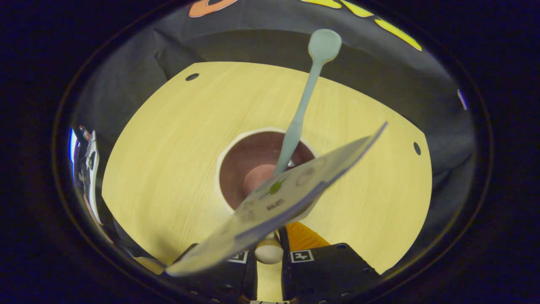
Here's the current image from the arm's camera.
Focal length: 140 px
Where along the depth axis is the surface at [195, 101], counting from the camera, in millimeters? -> 306 millimeters
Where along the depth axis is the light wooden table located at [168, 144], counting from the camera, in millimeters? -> 253 millimeters
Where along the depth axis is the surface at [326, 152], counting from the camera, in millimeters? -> 263 millimeters
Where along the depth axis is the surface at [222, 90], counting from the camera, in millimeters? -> 322 millimeters
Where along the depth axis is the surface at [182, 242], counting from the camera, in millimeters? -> 171 millimeters
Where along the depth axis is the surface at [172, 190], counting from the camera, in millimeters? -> 214 millimeters
